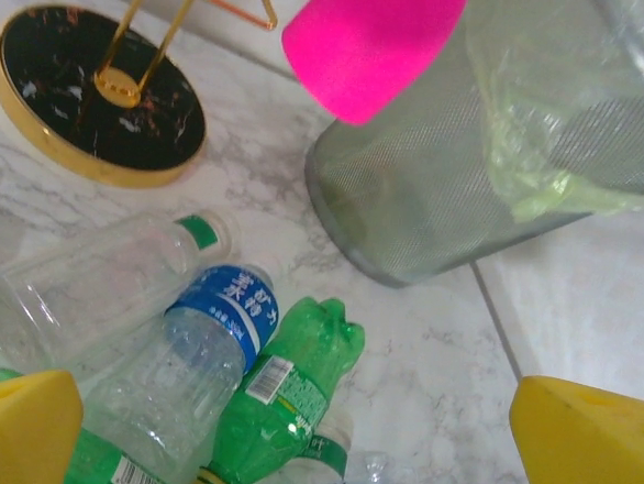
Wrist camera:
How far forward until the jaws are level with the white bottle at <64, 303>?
Around 3.8 in
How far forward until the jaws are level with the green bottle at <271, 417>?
Around 4.2 in
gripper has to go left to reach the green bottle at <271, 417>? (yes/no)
Yes
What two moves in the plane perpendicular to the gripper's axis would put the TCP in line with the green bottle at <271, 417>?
Left: 0.6 in, down: 5.2 in
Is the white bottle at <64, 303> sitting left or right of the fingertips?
Left
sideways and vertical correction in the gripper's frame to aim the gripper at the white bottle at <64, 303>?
Left: 4.3 in, down: 1.7 in
